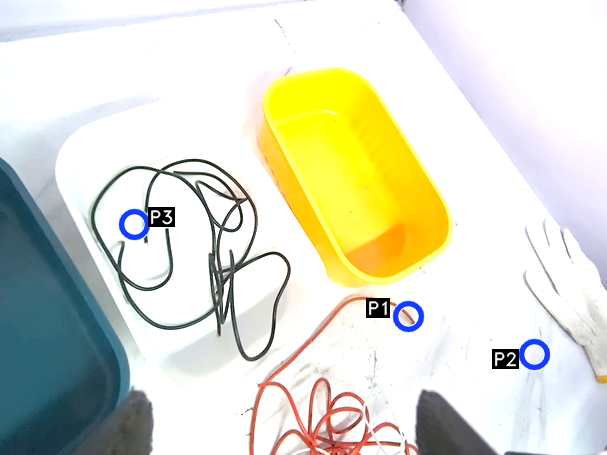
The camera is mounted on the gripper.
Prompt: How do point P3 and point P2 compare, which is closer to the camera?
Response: Point P3

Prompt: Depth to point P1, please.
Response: 0.419 m

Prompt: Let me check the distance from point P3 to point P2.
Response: 0.500 m

